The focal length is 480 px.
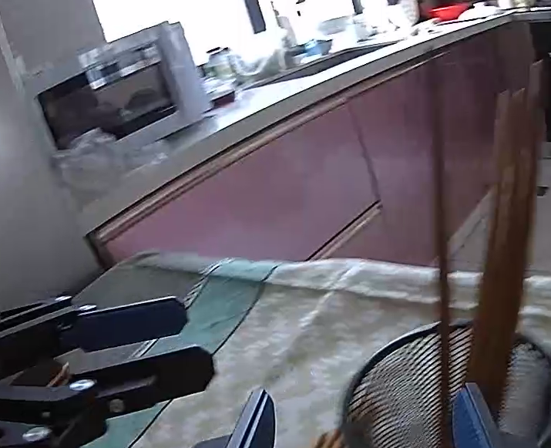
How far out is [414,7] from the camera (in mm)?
2168

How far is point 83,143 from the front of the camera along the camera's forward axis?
0.743 m

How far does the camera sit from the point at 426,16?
2.236 metres

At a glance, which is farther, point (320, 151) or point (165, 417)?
point (320, 151)

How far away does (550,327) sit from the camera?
0.923 ft

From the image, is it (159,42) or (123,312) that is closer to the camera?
(123,312)

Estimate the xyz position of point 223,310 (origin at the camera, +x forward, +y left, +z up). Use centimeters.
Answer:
(46.4, 5.3, -8.4)

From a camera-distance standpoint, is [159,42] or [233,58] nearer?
[159,42]

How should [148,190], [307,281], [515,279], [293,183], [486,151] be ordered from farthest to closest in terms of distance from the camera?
[486,151] > [293,183] > [148,190] > [307,281] > [515,279]

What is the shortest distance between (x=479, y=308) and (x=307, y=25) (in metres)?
1.820

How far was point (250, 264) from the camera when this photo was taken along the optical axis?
0.507 metres

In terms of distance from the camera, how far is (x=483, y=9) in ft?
6.690

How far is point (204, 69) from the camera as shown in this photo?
1.586m

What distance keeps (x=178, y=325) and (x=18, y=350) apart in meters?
0.082

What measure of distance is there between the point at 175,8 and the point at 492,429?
5.761ft

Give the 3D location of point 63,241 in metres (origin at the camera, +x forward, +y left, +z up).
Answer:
(0.638, 0.308, -0.017)

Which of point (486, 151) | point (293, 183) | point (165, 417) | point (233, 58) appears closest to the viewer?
point (165, 417)

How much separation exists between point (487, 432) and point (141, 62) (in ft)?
3.312

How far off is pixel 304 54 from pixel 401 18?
0.756 m

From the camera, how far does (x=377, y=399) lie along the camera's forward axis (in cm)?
19.2

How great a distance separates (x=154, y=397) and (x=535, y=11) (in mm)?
2388

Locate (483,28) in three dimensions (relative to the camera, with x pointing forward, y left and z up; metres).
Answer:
(1.721, -0.821, 0.846)

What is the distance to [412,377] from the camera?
0.200 metres
